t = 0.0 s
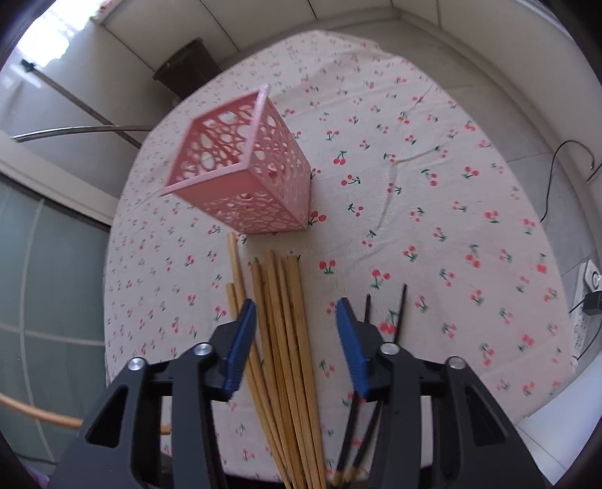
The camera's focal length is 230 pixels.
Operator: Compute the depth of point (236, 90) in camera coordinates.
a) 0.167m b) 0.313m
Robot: b)
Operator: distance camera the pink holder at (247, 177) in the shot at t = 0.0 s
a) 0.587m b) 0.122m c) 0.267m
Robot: b)
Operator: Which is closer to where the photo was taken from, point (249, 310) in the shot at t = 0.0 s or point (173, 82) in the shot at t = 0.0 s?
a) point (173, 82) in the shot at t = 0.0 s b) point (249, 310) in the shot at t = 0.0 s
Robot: b)
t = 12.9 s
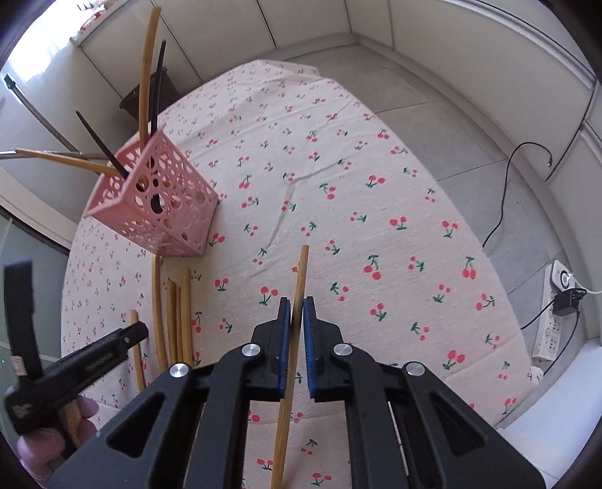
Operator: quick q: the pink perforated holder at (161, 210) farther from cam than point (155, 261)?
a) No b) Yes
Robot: a)
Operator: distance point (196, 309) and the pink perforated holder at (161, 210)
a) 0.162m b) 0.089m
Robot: b)
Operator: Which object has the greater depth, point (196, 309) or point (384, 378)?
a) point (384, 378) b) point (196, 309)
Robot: b)
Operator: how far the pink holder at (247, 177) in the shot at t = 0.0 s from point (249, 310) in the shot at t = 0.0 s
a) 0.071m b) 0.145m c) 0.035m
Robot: a)
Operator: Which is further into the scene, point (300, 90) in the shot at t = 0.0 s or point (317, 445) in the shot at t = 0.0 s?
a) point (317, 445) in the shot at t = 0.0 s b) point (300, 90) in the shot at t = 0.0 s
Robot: b)
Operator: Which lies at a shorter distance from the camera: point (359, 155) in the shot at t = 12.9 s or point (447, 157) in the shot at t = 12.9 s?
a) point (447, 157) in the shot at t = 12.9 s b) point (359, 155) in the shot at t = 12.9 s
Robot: b)
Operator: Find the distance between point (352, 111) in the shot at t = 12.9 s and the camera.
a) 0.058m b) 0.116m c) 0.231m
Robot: c)
